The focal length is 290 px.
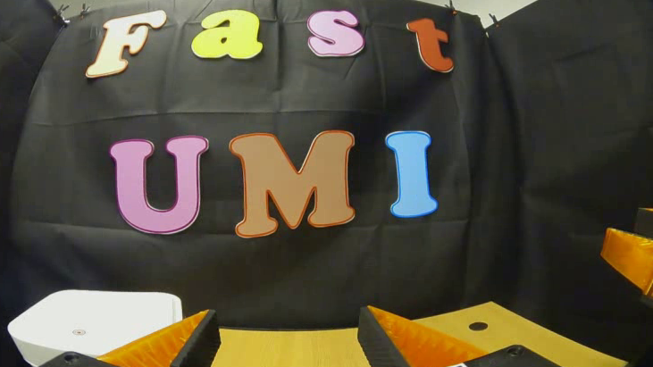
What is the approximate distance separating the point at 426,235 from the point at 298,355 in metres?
0.51

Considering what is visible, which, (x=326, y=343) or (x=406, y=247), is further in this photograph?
(x=406, y=247)

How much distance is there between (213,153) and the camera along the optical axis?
68.9cm

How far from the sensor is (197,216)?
0.69m

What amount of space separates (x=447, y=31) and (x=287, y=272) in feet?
3.59

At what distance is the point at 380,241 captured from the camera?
77.2 centimetres

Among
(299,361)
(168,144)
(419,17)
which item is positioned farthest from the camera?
(419,17)

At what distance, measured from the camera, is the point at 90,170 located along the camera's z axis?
613 millimetres

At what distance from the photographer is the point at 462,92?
2.685 feet

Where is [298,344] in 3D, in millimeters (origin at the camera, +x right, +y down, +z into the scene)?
(-55, 467, 611)

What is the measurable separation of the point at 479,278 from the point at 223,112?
3.083ft

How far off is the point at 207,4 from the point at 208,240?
2.919 feet

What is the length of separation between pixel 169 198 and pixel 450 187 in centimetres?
80.0

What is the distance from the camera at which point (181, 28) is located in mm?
702

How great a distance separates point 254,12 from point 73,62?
680 millimetres

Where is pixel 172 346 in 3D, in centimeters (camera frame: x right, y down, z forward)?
(-6.5, 8.5, 9.2)

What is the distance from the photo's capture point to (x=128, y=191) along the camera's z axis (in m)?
0.64

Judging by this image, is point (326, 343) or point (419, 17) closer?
point (326, 343)

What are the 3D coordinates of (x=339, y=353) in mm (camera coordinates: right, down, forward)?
(48, 465, 569)

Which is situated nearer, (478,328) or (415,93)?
(478,328)

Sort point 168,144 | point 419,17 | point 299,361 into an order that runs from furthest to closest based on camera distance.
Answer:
1. point 419,17
2. point 168,144
3. point 299,361

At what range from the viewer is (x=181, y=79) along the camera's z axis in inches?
27.08

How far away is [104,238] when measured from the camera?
0.62 m
